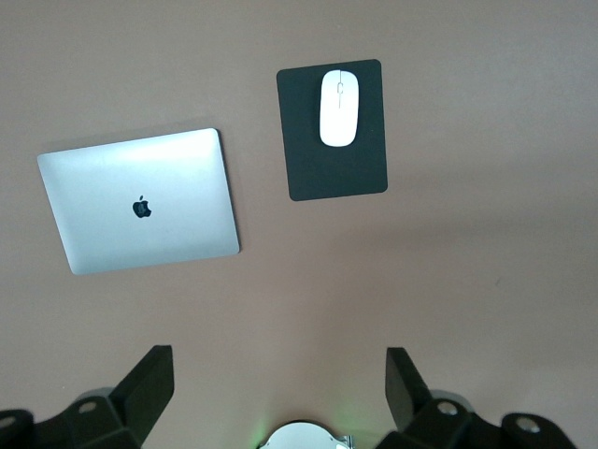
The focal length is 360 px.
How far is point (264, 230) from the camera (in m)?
0.624
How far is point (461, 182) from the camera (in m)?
0.604
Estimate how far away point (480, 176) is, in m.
0.601
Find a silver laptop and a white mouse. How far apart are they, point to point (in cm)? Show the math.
Silver laptop: at (144, 201), depth ~ 60.5 cm
White mouse: at (339, 103), depth ~ 54.6 cm
Offset in the image plane ~ 35.2 cm
Depth offset = 60.5 - 54.6 = 5.9 cm
Straight-line distance = sqrt(offset in the image plane**2 + depth offset**2) = sqrt(35.2**2 + 5.9**2) = 35.7 cm
